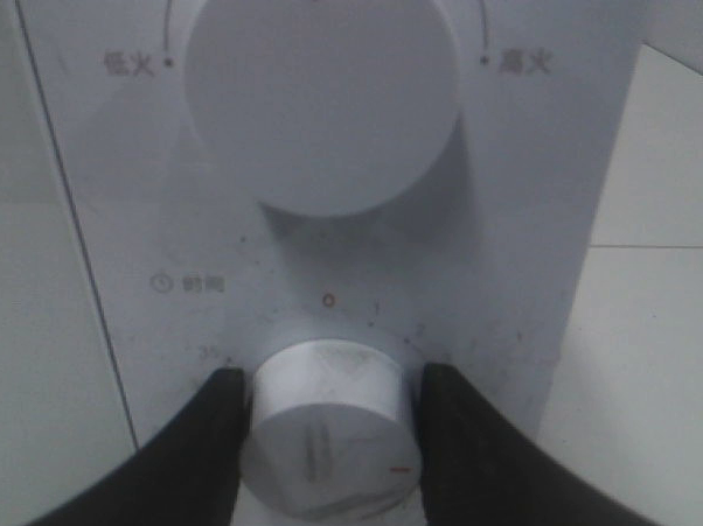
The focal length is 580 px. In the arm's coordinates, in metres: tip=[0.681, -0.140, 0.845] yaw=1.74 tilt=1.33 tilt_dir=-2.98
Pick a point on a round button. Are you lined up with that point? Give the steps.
Round button: pixel (322, 99)
Spot straight below the gripper: (330, 408)
Error right in the image ≈ -0.003 m
Error up in the image ≈ -0.008 m (as if seen from straight overhead; perspective puts the point's pixel above the landing spot)
Image right, in the arm's axes = (cos(yaw), sin(yaw)) = (cos(1.74), sin(1.74)) = (-0.168, 0.986)
Image up, in the arm's axes = (-sin(yaw), cos(yaw)) = (-0.986, -0.168)
Move = error right × image right + error up × image up = -0.003 × (-0.168, 0.986) + (-0.008) × (-0.986, -0.168) = (0.008, -0.002) m
Goal = tip + move = (0.681, -0.140) + (0.008, -0.002) = (0.689, -0.142) m
Distance to move = √(0.008² + (-0.002)²) = 0.008 m
Lined up (within 0.02 m)? 0.008 < 0.02, so yes
